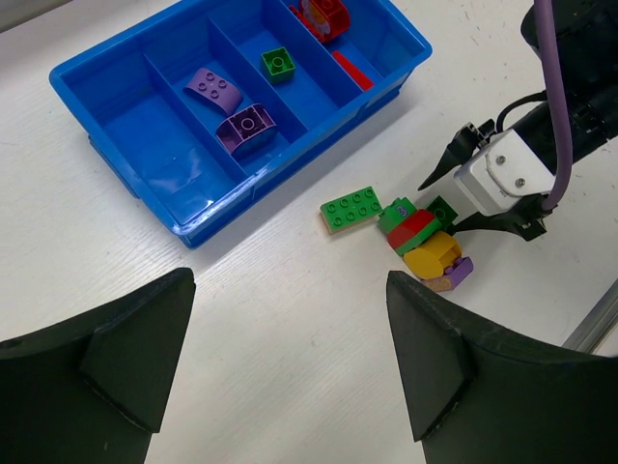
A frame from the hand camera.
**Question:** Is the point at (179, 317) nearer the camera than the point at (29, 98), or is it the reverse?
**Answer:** the point at (179, 317)

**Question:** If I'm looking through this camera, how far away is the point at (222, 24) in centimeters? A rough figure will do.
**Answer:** around 43 centimetres

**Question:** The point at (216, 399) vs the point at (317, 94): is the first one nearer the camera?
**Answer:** yep

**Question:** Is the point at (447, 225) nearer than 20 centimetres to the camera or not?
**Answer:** nope

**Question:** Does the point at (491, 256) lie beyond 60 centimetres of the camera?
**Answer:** nope

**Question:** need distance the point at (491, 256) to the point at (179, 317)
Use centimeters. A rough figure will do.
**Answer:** around 44 centimetres

